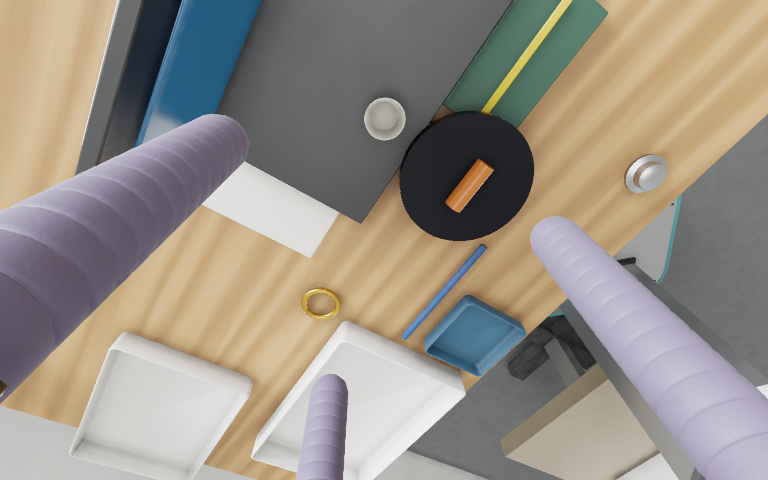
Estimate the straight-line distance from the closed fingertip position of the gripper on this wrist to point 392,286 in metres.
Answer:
0.463

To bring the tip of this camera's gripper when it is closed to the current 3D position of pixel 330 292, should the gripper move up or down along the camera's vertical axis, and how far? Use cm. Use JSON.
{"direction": "down", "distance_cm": 7.6}

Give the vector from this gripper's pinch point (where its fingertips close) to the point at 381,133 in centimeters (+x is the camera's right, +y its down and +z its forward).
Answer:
(0.2, -13.9, 30.2)

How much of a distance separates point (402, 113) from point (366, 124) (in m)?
0.044

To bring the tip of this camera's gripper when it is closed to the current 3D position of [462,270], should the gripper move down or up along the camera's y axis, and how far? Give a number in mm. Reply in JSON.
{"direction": "down", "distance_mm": 39}

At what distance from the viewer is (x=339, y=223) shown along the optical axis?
21.24 inches

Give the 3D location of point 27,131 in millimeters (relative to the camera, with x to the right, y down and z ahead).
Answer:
(-453, -138, 462)

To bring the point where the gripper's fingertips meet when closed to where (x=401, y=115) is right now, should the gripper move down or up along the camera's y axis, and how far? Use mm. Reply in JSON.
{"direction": "up", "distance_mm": 156}

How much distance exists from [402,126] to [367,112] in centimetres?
4.4

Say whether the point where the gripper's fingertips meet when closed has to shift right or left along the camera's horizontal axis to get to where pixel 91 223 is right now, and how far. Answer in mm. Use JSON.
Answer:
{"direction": "left", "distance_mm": 36}

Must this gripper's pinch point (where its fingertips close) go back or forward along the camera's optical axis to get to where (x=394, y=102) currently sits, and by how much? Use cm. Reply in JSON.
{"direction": "forward", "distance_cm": 27.4}

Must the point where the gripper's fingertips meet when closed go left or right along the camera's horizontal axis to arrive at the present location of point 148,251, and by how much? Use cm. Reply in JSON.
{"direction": "left", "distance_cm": 3.5}

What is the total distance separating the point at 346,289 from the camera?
0.599m

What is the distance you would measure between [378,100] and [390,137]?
4.4 cm

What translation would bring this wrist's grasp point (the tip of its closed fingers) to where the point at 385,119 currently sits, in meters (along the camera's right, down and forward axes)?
(0.006, -0.156, 0.303)

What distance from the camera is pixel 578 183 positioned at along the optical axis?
1.707 feet

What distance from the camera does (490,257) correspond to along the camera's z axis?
0.577m

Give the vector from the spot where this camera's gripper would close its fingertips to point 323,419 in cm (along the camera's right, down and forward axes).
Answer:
(-1.9, 6.1, 0.3)

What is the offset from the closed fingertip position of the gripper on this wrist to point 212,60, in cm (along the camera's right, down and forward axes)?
(-14.9, -17.0, 18.5)

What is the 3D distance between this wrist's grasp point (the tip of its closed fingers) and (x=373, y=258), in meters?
0.431
